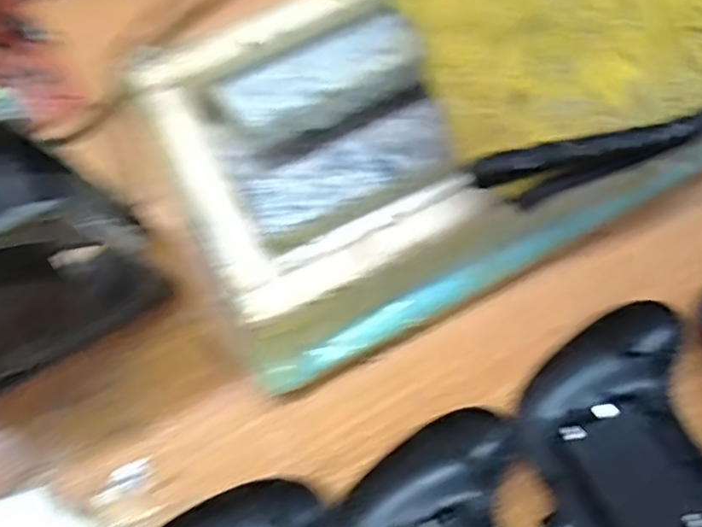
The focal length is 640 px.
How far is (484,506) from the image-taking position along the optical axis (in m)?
0.267

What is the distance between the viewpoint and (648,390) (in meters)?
0.272

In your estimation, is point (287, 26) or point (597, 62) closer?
point (597, 62)

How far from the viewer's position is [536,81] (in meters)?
0.260

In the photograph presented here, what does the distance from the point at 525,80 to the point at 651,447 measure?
6.47 inches

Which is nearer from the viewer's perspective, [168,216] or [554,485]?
[554,485]

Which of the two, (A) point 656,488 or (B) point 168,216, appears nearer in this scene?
(A) point 656,488

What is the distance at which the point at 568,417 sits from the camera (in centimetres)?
27.3

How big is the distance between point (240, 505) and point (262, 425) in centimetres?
3.3

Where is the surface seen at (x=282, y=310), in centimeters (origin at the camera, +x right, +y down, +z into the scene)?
(-2.7, 1.9, 26.1)

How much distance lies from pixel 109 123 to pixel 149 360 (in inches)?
4.62

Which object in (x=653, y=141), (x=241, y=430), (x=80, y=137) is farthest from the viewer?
(x=80, y=137)

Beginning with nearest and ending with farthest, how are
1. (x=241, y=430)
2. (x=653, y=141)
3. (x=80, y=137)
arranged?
(x=653, y=141) < (x=241, y=430) < (x=80, y=137)

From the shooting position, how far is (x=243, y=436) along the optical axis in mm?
290

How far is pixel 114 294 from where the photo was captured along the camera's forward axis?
0.288 m

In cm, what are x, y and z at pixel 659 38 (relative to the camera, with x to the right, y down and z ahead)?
(13.2, -9.6, 26.4)

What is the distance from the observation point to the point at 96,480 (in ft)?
0.959

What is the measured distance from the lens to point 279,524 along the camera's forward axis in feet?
0.893

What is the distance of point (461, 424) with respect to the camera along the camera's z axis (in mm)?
274

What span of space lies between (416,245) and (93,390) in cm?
16.1

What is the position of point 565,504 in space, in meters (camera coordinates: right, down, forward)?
(0.089, 0.099, 0.262)

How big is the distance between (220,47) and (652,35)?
19.0 cm

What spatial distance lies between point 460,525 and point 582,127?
6.71 inches
